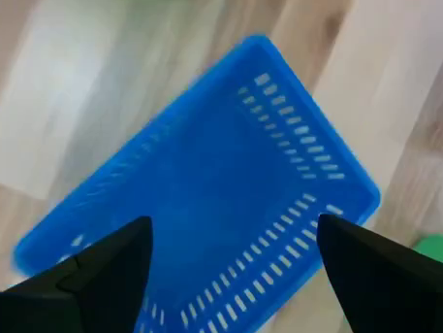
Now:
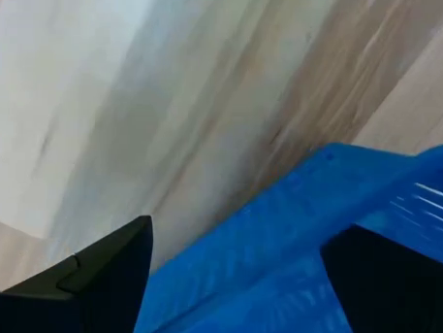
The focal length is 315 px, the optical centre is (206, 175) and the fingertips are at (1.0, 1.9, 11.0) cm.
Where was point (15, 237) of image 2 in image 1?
[22, 201]
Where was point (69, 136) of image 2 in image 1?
[66, 118]
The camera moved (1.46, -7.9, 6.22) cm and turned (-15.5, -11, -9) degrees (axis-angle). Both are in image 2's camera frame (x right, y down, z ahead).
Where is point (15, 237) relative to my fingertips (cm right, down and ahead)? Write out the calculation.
Match in image 1: (22, 201)
Lens distortion: small
Without the rotation = (22, 201) rotated by (15.5, 11, 9) degrees = (97, 94)
Parallax in y = 94 − 237 = -143 px
Pixels from centre = 94 − 175 = -81 px
Depth = (focal length × move down − pixels from centre × move ahead) ÷ parallax = (315 × (-7.9) − (-81) × 6.22) ÷ (-143) = (-2488.5 − (-503.82)) ÷ (-143) = -1984.68 ÷ (-143) = 13.9 cm
Right of the camera = (x − centre x) × depth ÷ focal length = (15 − 206) × 13.9 ÷ 315 = -8.4 cm
Down from the camera = (y − centre y) × depth ÷ focal length = (237 − 175) × 13.9 ÷ 315 = 2.7 cm
From the fingertips = (right, down, depth) − fingertips = (-8.4, 2.7, 13.9) − (1.0, 1.9, 11.0) = (-9.4, 0.8, 2.9) cm
Between the fingers? no
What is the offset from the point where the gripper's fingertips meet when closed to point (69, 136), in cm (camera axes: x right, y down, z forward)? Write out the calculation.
Match in image 1: (66, 118)
Lens distortion: small
Without the rotation = (66, 118) rotated by (15.5, 11, 9) degrees = (141, 12)
Parallax in y = 12 − 136 = -124 px
Pixels from centre = 12 − 175 = -163 px
Depth = (focal length × move down − pixels from centre × move ahead) ÷ parallax = (315 × (-7.9) − (-163) × 6.22) ÷ (-124) = (-2488.5 − (-1013.86)) ÷ (-124) = -1474.64 ÷ (-124) = 11.9 cm
Right of the camera = (x − centre x) × depth ÷ focal length = (69 − 206) × 11.9 ÷ 315 = -5.2 cm
Down from the camera = (y − centre y) × depth ÷ focal length = (136 − 175) × 11.9 ÷ 315 = -1.5 cm
From the fingertips = (right, down, depth) − fingertips = (-5.2, -1.5, 11.9) − (1.0, 1.9, 11.0) = (-6.2, -3.4, 0.9) cm
Between the fingers? no
